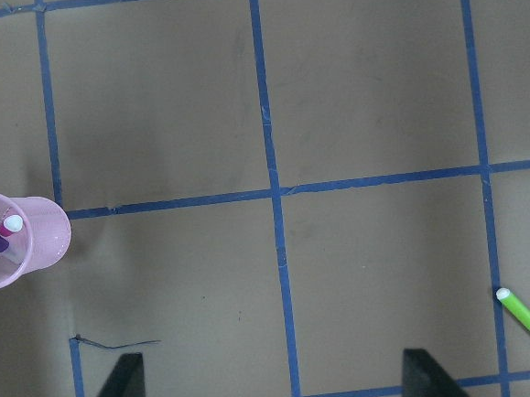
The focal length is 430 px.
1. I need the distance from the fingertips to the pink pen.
30 centimetres
